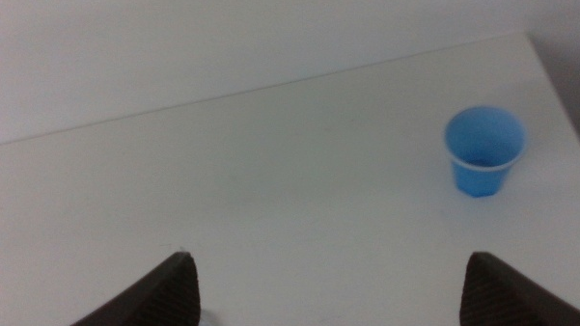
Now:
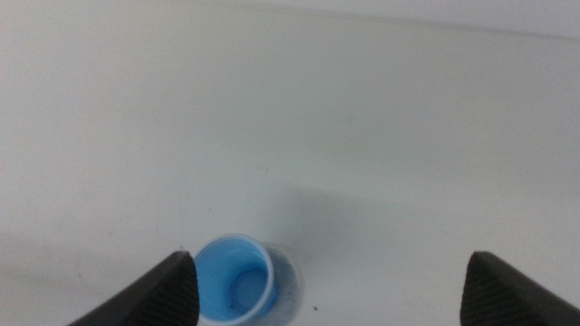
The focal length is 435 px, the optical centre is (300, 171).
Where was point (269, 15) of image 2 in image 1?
[158, 114]
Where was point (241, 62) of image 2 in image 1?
[141, 159]
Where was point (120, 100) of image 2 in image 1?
[39, 226]
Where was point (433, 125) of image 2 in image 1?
[310, 159]
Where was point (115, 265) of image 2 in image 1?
out of view
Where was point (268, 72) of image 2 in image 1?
[165, 160]
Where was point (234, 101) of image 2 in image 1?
[140, 193]
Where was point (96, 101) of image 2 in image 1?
[17, 233]
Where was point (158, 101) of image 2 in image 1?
[73, 215]
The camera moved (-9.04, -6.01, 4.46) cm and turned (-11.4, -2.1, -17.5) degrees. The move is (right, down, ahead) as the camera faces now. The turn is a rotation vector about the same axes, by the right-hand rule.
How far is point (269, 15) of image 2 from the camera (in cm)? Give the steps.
Same point in image 1: (158, 114)
Lens distortion: small
Corrected for the turn = (158, 114) rotated by (11.4, 2.1, 17.5) degrees = (206, -16)
Parallax in x = 206 - 269 = -63 px
Pixels from centre = 206 - 300 = -94 px
Depth = (focal length × move right - pixels from centre × move ahead) / parallax = (435 × (-9.04) - (-94) × 4.46) / (-63) = (-3932.4 - (-419.24)) / (-63) = -3513.16 / (-63) = 55.8 cm
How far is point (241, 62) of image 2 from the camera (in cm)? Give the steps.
Same point in image 1: (141, 159)
Lens distortion: small
Corrected for the turn = (141, 159) rotated by (11.4, 2.1, 17.5) degrees = (178, 26)
Parallax in x = 178 - 241 = -63 px
Pixels from centre = 178 - 300 = -122 px
Depth = (focal length × move right - pixels from centre × move ahead) / parallax = (435 × (-9.04) - (-122) × 4.46) / (-63) = (-3932.4 - (-544.12)) / (-63) = -3388.28 / (-63) = 53.8 cm
